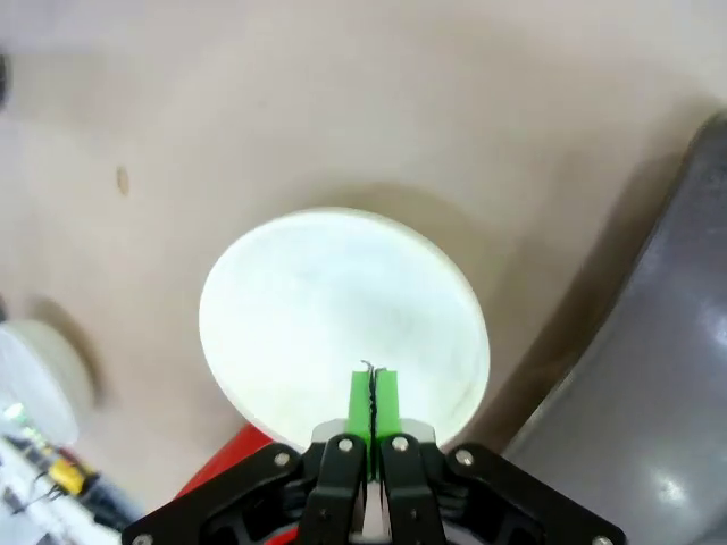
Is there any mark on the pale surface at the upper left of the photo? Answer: Yes, there is a small tan oval spot on it.
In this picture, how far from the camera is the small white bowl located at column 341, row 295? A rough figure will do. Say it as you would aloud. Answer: Eighteen centimetres
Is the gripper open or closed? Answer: The gripper is closed, with its two fingertips together or nearly touching.
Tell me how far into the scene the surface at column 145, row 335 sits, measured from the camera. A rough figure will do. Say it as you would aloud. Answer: Twenty-four centimetres
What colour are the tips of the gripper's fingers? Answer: The fingertips are bright green.
